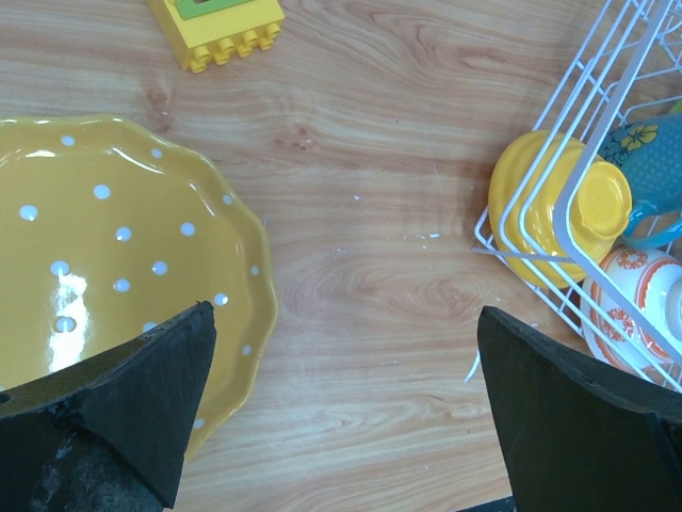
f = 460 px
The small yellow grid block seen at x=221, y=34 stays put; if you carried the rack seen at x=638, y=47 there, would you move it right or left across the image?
left
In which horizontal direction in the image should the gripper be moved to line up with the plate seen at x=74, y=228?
left
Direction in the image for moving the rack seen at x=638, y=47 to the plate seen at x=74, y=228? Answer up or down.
down
